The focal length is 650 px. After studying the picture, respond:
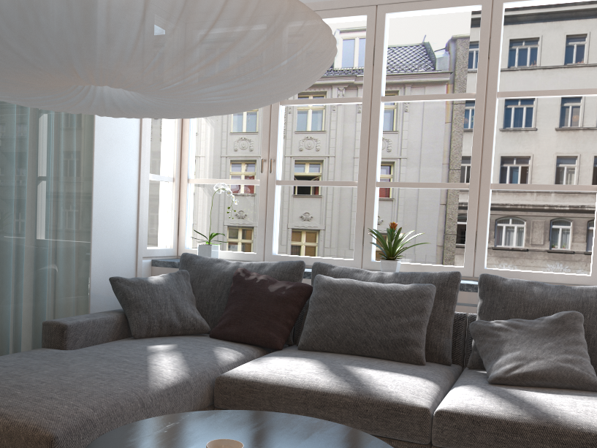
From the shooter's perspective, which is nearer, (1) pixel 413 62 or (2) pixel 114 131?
(2) pixel 114 131

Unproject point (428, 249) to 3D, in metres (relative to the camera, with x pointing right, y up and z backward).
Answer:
(11.67, -2.33, -58.58)

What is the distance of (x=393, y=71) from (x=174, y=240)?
191 feet

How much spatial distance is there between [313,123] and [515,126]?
60.5ft

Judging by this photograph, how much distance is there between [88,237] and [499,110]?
5747 centimetres

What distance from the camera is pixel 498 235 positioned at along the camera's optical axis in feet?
186

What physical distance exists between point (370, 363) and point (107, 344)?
133cm

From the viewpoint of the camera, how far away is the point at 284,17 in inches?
64.8

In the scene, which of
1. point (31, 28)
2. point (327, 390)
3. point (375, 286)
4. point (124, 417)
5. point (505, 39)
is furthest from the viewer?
point (505, 39)

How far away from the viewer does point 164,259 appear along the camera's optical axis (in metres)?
4.41

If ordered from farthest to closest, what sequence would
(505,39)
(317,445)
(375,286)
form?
1. (505,39)
2. (375,286)
3. (317,445)

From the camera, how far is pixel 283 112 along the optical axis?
1584 inches

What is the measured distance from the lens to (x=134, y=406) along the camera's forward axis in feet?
7.53

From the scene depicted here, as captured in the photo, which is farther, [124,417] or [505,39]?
[505,39]

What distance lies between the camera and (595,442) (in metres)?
2.25

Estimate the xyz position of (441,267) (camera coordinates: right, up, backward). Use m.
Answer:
(0.87, -0.26, -3.96)

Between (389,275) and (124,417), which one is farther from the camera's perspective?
(389,275)

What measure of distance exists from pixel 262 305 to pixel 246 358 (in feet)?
1.21

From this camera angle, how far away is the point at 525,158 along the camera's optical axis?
56.1m

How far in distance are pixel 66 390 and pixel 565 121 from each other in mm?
57602

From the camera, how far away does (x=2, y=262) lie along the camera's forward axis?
3.15m

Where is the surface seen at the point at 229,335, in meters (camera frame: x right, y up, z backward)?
(-0.37, -0.60, -3.44)

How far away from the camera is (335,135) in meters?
62.9
